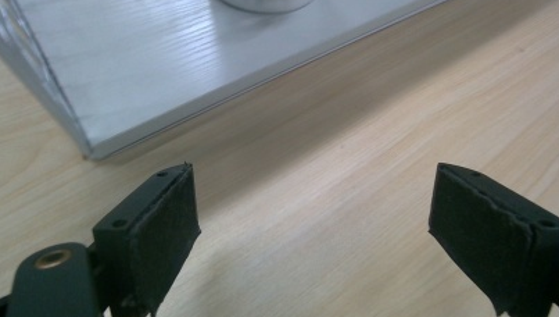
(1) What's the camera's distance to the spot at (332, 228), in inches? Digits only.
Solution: 5.4
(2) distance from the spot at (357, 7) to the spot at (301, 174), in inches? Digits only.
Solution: 5.4
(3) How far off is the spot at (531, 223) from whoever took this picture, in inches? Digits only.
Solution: 2.4
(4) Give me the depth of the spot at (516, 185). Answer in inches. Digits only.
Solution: 6.2
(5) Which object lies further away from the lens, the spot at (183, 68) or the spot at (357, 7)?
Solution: spot at (357, 7)
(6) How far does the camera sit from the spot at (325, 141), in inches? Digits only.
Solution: 6.4
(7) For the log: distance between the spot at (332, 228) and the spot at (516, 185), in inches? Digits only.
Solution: 4.1
